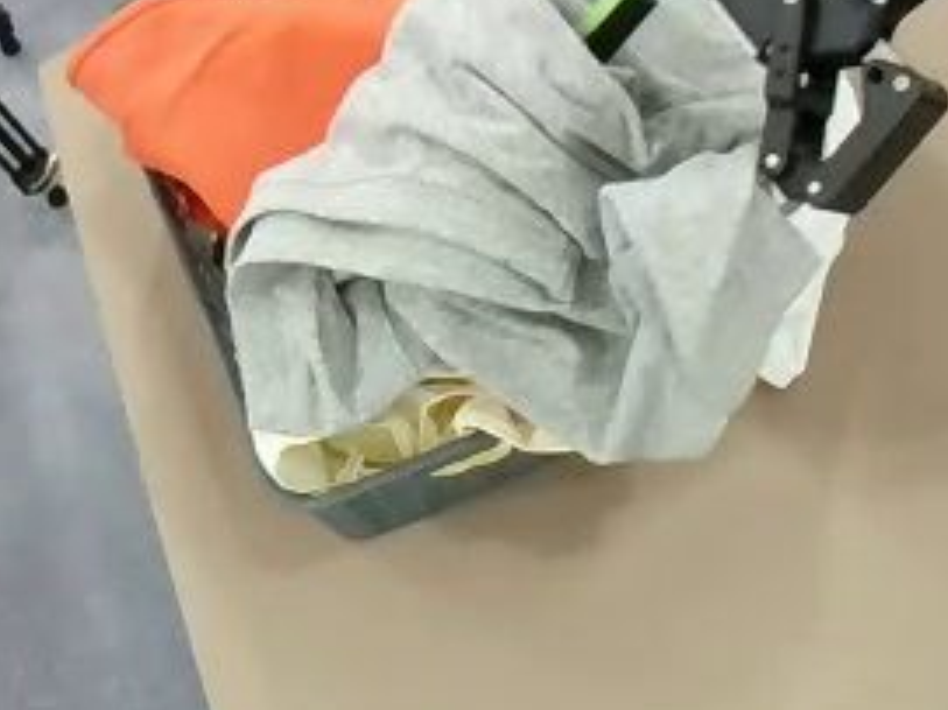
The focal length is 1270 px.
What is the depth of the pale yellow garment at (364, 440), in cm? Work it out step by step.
Real span: about 11.0 cm
Edges: (262, 460), (516, 412)
Span in the image = sqrt((516 - 262)^2 + (460 - 412)^2) = 258 px
Depth = focal length * real span / span in the image = 1270 * 11.0 / 258 = 54.1 cm
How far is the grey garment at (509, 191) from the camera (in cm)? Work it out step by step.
Real span: about 21.0 cm
Edges: (267, 172), (783, 213)
Span in the image = sqrt((783 - 267)^2 + (213 - 172)^2) = 518 px
Depth = focal length * real span / span in the image = 1270 * 21.0 / 518 = 51.5 cm
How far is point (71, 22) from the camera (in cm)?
184.0
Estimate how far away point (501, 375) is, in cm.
51.6
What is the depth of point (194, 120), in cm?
54.2
